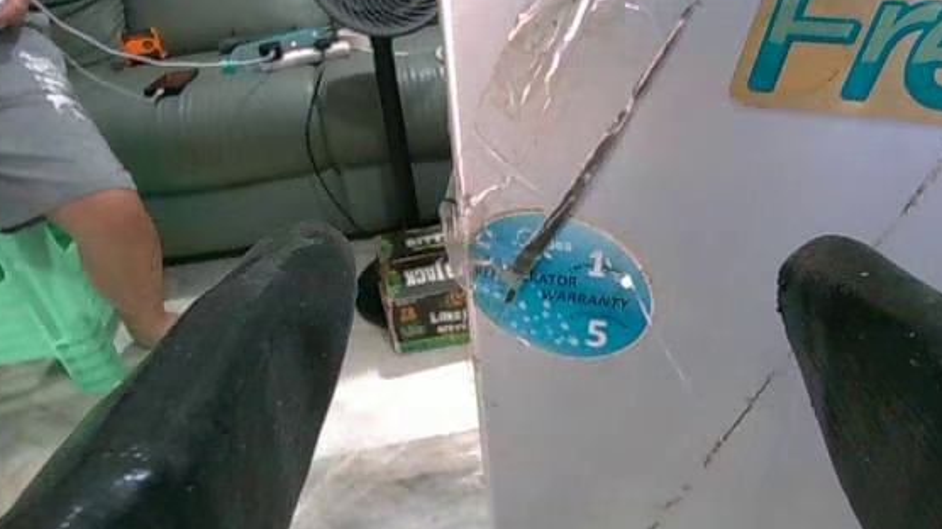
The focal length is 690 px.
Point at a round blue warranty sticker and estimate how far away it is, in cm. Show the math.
Location: (565, 287)
Edges: (475, 266), (652, 307)
Size in pixels = √((652 − 475)² + (307 − 266)²) = 182 px
Real size ≈ 7.4 cm
Distance from the camera = focal length × real size ÷ size in pixels = 690 × 7.4 ÷ 182 = 28.1 cm
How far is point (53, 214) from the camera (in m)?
0.98
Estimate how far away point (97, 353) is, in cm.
118.7
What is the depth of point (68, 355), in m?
1.17
